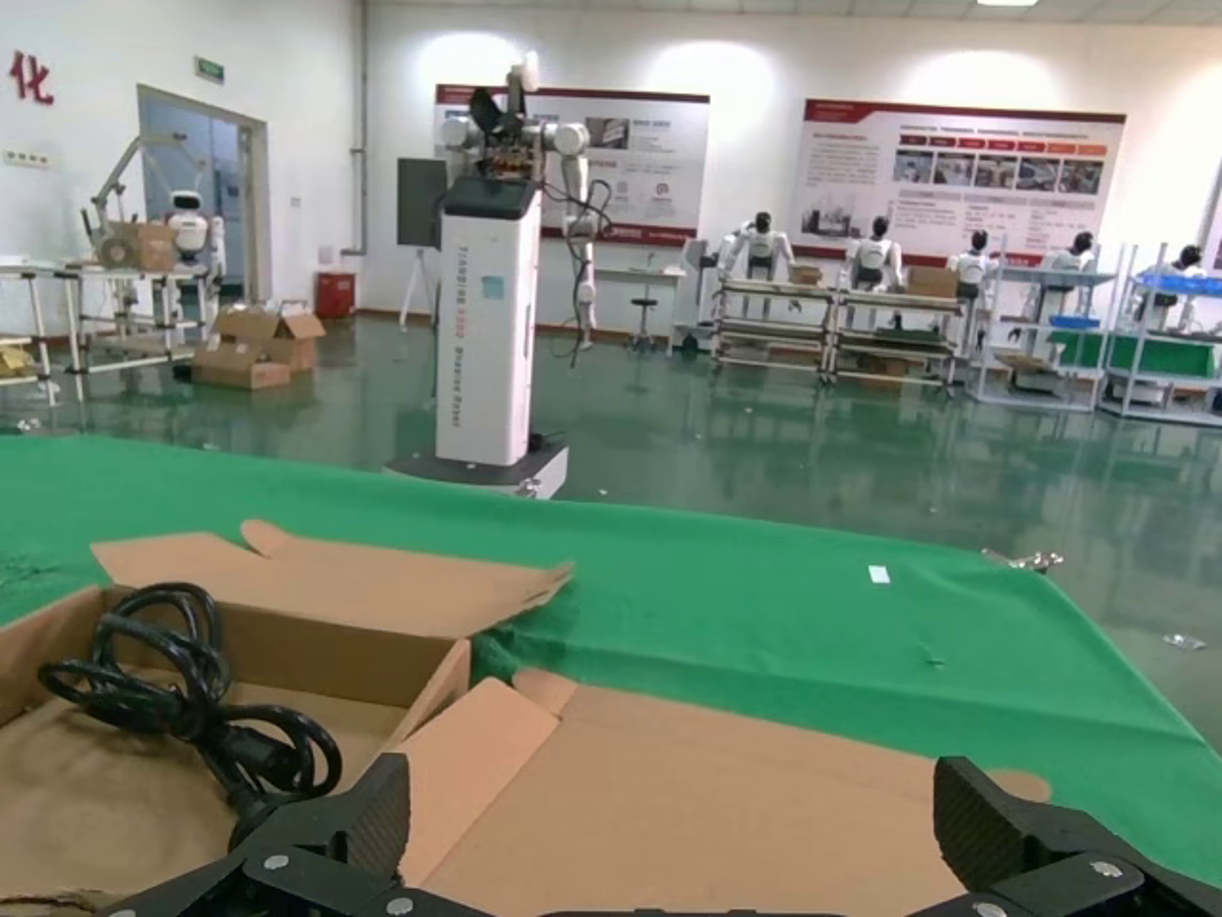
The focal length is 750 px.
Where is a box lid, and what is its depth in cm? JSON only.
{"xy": [329, 581], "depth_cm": 60.2}
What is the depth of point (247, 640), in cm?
45.9
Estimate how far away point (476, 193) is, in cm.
246.1
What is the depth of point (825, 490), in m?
3.463
